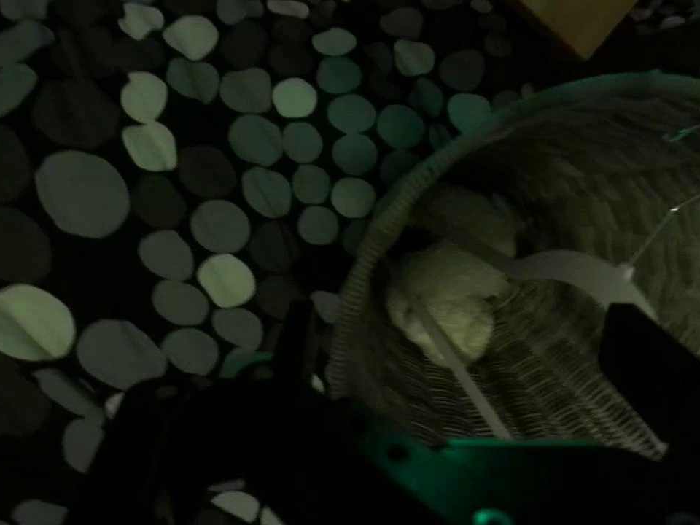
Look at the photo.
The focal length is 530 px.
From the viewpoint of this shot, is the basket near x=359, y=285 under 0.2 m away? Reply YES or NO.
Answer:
NO
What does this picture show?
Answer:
A dim view from a gripper camera shows a woven basket with a pale, lumpy object inside, resting on a dark surface patterned with rounded spots.
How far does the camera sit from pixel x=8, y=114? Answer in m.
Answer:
That's 0.517 m.
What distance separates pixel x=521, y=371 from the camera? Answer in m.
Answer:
Approximately 0.498 m.
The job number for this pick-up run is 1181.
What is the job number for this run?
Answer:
The job number is 1181.
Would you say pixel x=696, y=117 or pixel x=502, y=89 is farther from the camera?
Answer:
Pixel x=502, y=89 sits farther back.
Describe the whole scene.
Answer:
The scene is dark, with a woven basket on the right lying on a black surface covered in grey, white and greenish rounded spots. Inside the basket is a pale, lumpy object, with thin light-coloured strips nearby. Dark gripper parts with a green glow fill the bottom edge, and a yellowish-brown corner of something shows at the top.
